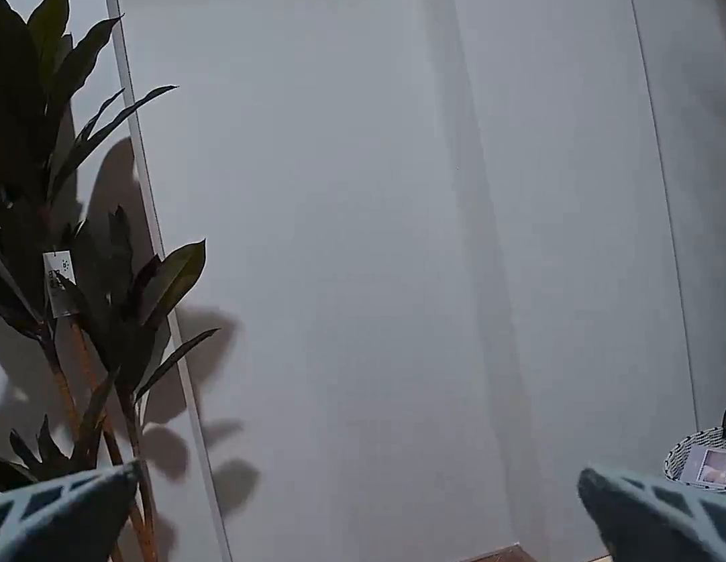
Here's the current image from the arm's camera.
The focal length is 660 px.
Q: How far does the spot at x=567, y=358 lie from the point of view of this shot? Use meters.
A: 1.67 metres.
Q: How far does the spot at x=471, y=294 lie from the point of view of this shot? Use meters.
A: 1.80 metres.
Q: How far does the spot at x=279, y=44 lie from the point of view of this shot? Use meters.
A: 1.67 metres.
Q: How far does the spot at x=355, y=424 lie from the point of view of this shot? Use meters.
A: 1.75 metres.
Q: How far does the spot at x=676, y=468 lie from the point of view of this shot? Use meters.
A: 1.43 metres.
